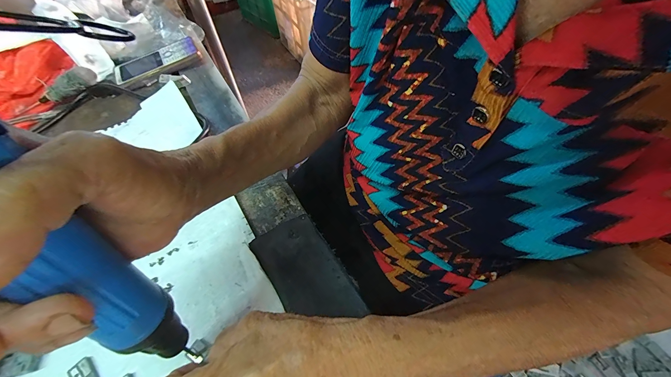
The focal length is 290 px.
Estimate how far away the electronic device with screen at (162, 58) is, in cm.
42.9
